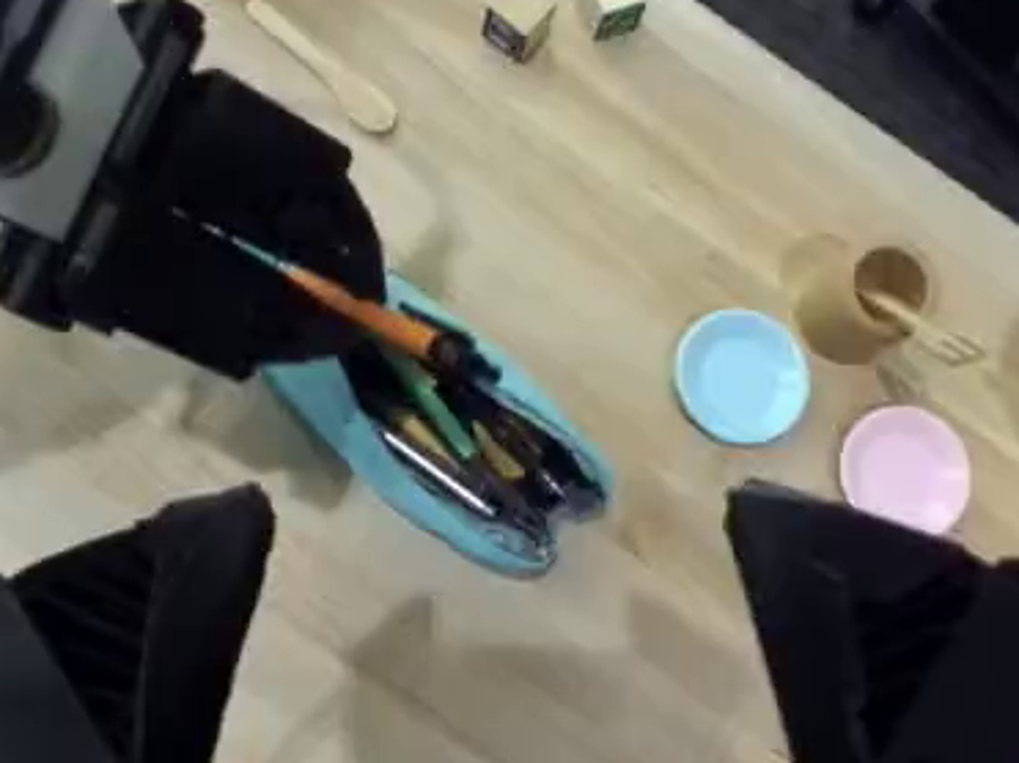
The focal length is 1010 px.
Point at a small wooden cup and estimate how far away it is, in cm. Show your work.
Pixel: (839, 270)
Opposite edges: (858, 248), (858, 363)
Size in the image = 363 − 248 = 115 px
Actual size ≈ 6.8 cm
Distance from the camera = focal length × actual size / size in the image = 1010 × 6.8 / 115 = 59.7 cm
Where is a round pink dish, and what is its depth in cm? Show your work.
Pixel: (905, 454)
Opposite edges: (844, 442), (971, 488)
Size in the image = √((971 − 844)² + (488 − 442)²) = 135 px
Actual size ≈ 7.8 cm
Distance from the camera = focal length × actual size / size in the image = 1010 × 7.8 / 135 = 58.4 cm
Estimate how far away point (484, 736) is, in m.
0.535
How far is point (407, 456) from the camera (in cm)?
52.3
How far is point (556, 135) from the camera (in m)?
0.600
